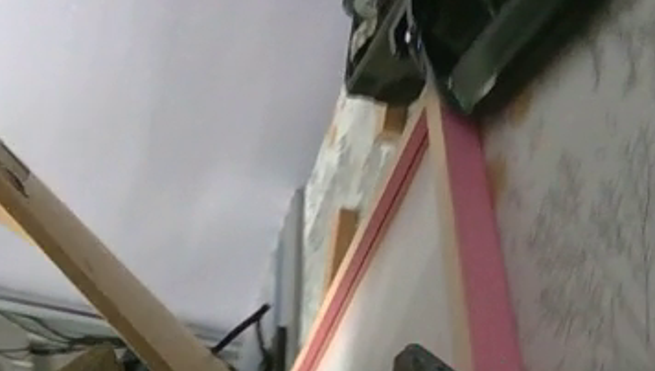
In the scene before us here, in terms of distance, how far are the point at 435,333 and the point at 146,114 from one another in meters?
0.61

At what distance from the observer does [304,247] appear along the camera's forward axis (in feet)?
2.73

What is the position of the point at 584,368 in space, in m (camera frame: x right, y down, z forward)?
(0.083, 0.060, 0.264)

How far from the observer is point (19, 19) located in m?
0.84

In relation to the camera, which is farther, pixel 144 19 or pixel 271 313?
pixel 271 313

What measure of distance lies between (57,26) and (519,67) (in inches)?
24.74

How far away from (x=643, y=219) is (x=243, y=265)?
84.7 cm

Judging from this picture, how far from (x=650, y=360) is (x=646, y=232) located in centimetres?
4.1

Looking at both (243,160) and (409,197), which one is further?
(243,160)

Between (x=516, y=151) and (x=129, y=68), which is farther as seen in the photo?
(x=129, y=68)

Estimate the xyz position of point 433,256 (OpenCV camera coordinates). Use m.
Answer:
(0.055, 0.038, 0.428)

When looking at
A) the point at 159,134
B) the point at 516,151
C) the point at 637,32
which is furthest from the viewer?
the point at 159,134

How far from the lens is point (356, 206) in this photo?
0.65 metres

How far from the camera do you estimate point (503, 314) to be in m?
0.32

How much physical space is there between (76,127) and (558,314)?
0.75 m

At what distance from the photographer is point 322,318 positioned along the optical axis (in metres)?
0.58

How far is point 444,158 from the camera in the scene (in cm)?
39.1

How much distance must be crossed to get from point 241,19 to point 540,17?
21.96 inches

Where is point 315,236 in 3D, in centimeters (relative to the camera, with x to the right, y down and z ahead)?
(-1.4, 5.1, 78.3)

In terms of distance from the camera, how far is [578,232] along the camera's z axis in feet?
0.96

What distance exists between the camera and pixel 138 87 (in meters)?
0.89

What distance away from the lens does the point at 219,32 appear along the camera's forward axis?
856mm

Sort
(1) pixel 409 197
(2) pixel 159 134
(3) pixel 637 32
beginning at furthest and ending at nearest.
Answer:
(2) pixel 159 134 > (1) pixel 409 197 > (3) pixel 637 32
